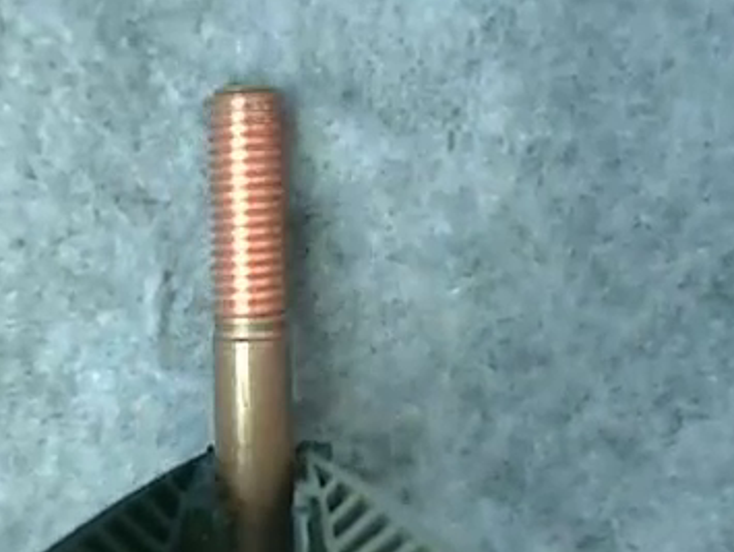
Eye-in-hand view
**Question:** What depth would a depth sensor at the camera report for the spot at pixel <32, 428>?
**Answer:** 127 mm

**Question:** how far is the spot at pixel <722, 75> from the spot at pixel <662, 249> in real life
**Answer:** 24 mm

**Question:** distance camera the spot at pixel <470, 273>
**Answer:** 130 mm

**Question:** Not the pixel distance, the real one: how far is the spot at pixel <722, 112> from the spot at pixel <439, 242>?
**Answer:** 40 mm

